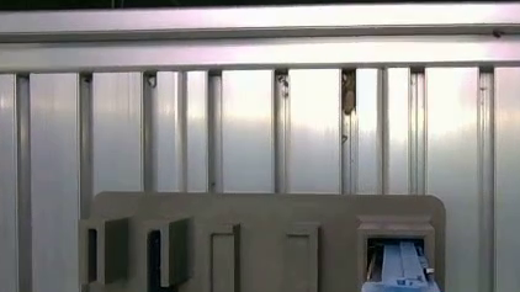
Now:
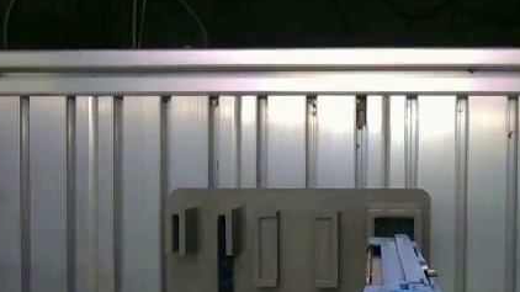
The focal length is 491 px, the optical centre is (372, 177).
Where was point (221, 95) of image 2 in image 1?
[159, 71]
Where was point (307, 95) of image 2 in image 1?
[275, 69]
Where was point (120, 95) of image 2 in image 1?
[24, 73]
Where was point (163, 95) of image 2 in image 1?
[82, 72]
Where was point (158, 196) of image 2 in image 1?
[77, 208]
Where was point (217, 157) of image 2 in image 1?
[155, 154]
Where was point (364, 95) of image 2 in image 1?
[352, 68]
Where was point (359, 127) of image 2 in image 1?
[346, 112]
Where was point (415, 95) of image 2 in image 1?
[422, 67]
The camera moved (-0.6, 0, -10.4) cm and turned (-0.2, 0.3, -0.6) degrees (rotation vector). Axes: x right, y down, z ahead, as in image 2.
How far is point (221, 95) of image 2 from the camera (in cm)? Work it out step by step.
Match in image 1: (159, 71)
Lens distortion: small
Corrected for the turn = (159, 71) rotated by (0.2, -0.3, 0.6) degrees = (157, 67)
Parallax in x = 157 - 221 = -64 px
Pixels from centre = 157 - 372 = -215 px
Depth = (focal length * move right - pixels from centre * move ahead) / parallax = (491 * (-0.6) - (-215) * (-10.4)) / (-64) = (-294.6 - 2236) / (-64) = -2530.6 / (-64) = 39.5 cm
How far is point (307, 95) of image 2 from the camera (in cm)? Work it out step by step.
Match in image 1: (275, 69)
Lens distortion: small
Corrected for the turn = (275, 69) rotated by (0.2, -0.3, 0.6) degrees = (273, 66)
Parallax in x = 273 - 307 = -34 px
Pixels from centre = 273 - 372 = -99 px
Depth = (focal length * move right - pixels from centre * move ahead) / parallax = (491 * (-0.6) - (-99) * (-10.4)) / (-34) = (-294.6 - 1029.6) / (-34) = -1324.2 / (-34) = 38.9 cm
